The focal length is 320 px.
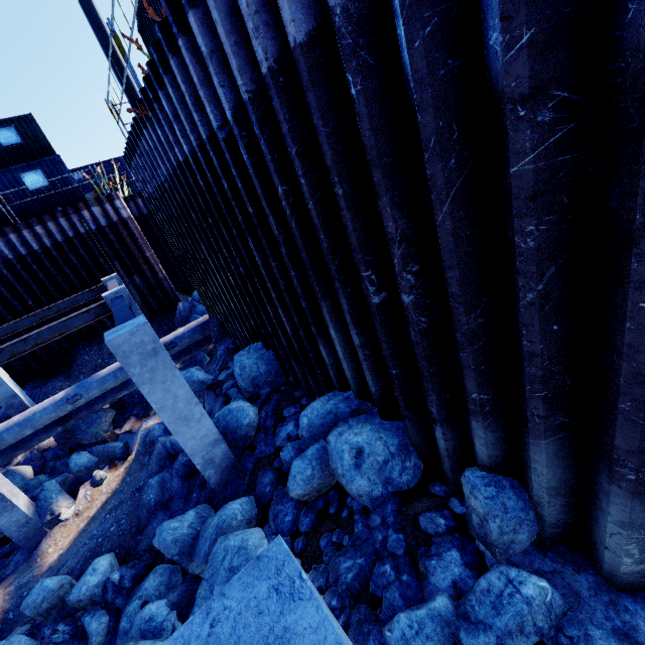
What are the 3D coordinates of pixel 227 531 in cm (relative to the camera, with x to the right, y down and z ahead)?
(-142, 312, 481)

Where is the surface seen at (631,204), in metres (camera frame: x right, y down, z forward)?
(1.33, -0.51, 1.38)

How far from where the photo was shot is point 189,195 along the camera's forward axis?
620cm

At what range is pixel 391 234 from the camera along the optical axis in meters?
2.55

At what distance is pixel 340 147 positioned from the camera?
102 inches

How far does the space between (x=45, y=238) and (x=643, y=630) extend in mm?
20705

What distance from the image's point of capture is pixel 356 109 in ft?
7.27

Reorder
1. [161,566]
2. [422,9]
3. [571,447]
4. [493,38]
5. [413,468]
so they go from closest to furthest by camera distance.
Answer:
[493,38] < [422,9] < [571,447] < [413,468] < [161,566]

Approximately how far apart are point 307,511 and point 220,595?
3902mm

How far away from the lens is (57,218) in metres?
15.1

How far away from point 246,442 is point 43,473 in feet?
32.0

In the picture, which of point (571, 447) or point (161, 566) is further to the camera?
point (161, 566)

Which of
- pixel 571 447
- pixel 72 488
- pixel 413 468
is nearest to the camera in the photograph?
pixel 571 447

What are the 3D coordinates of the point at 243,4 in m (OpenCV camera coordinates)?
(-0.62, -2.51, 2.55)

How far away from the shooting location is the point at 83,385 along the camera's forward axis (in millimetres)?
10531

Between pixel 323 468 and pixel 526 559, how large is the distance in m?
2.41

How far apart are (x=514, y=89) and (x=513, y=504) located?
3.25 meters

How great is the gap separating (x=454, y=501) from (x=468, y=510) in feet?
1.63

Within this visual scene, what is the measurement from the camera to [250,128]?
140 inches

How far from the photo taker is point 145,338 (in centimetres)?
485

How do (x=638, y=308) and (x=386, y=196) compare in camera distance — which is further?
(x=386, y=196)

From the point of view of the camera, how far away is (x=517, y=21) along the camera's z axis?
1.36 meters
